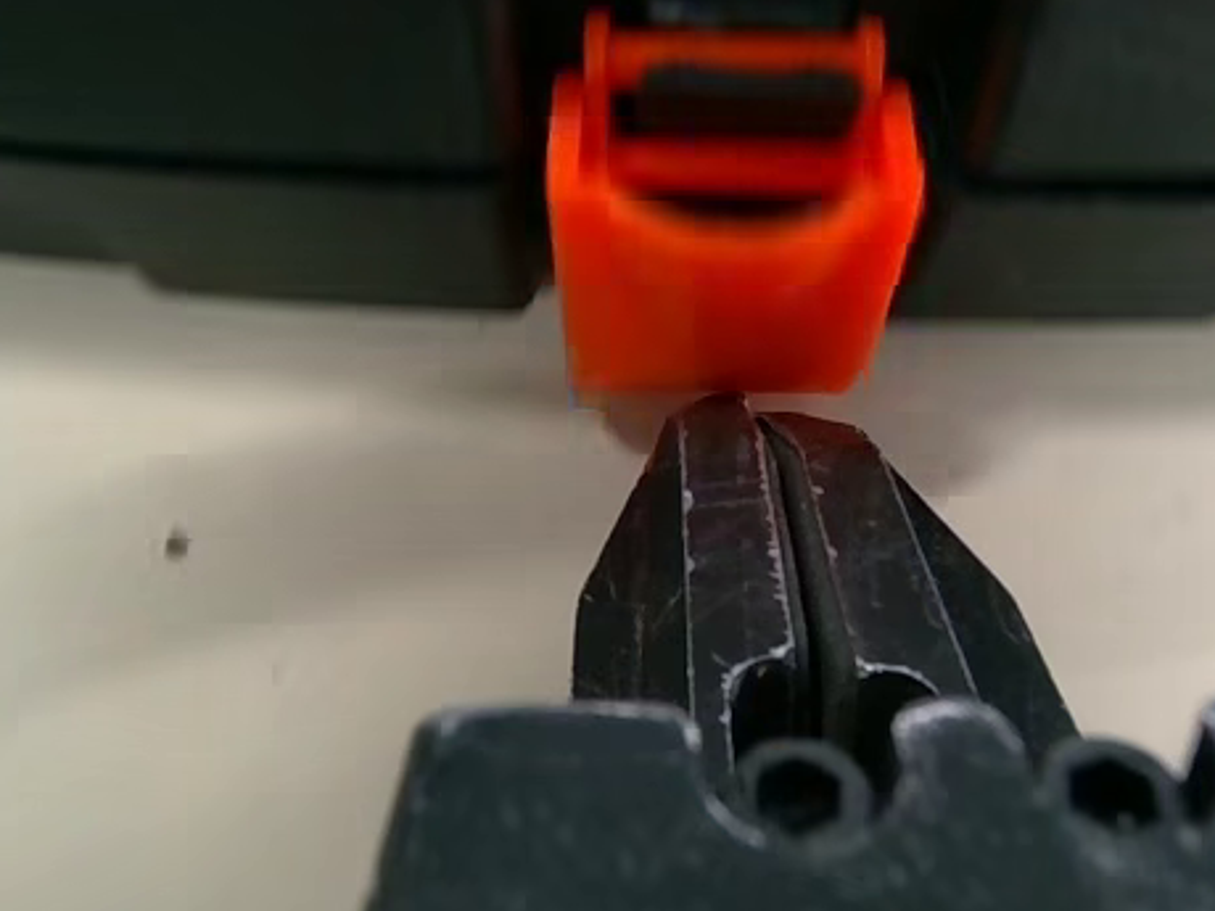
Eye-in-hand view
1. Quick one: is the small orange latch at (738,270) under 0.5 inches wide?
(a) No
(b) Yes
a
2. Compute the depth of the small orange latch at (738,270) in camera coordinates.
(a) 4.1 inches
(b) 2.1 inches
(c) 2.9 inches
c
